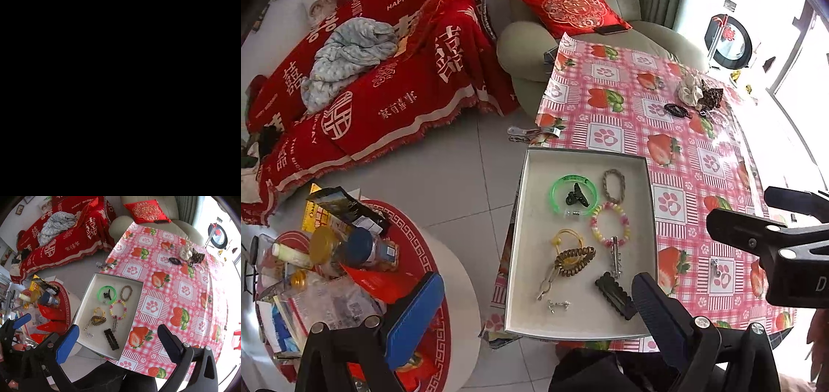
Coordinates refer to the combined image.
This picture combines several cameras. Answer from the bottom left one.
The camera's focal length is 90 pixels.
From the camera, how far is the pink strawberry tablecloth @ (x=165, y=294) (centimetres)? 33.3 centimetres.
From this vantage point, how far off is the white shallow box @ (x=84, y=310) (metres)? 0.366 metres.
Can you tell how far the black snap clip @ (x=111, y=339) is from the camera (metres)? 0.309 metres.
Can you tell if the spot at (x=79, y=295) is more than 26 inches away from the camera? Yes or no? Yes.
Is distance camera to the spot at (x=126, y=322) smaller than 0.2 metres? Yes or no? No.
